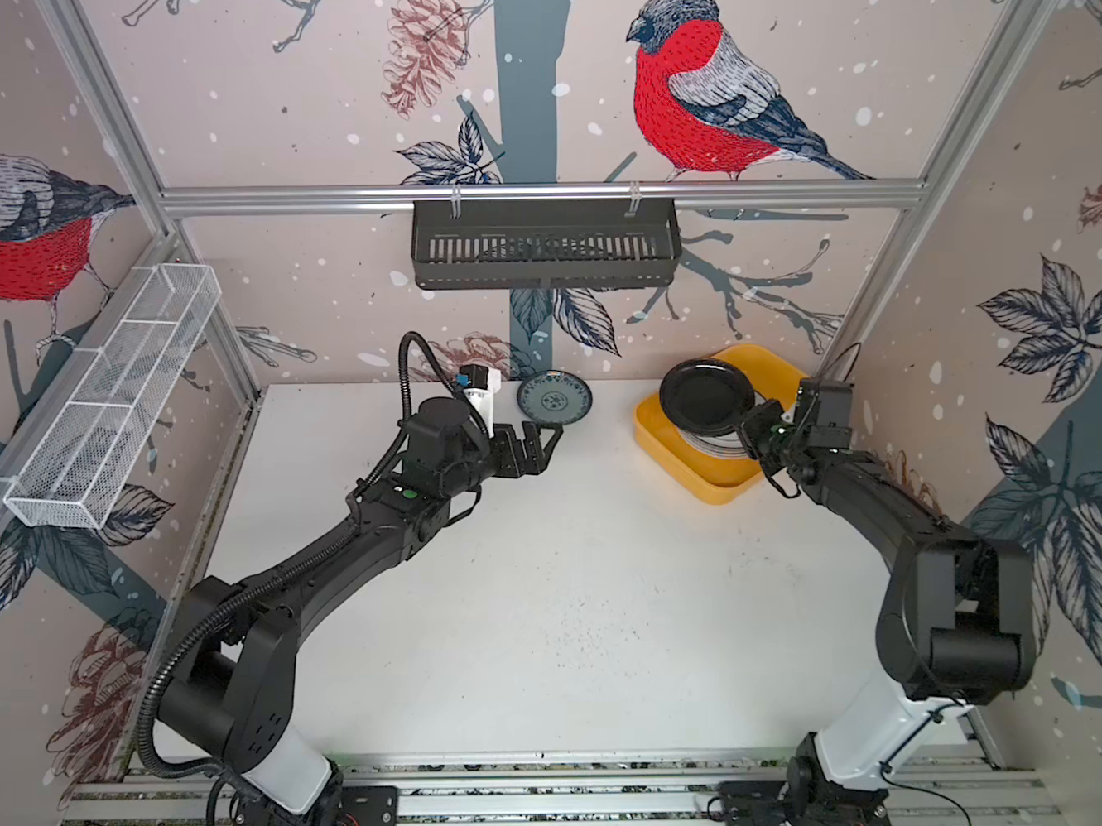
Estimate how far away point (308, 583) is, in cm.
50.2
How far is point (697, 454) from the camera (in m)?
1.10
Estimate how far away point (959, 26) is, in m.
0.79
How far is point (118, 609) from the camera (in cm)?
87.1
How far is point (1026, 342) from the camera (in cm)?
76.0
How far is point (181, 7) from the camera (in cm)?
77.4
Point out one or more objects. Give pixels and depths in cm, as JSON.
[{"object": "black hanging wire basket", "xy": [478, 248], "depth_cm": 107.6}]
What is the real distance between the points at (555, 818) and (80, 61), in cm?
114.3
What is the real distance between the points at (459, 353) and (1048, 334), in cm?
89.9
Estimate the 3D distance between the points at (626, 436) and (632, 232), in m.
0.38
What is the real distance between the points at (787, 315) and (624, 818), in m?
0.90
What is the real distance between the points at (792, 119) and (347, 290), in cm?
76.8
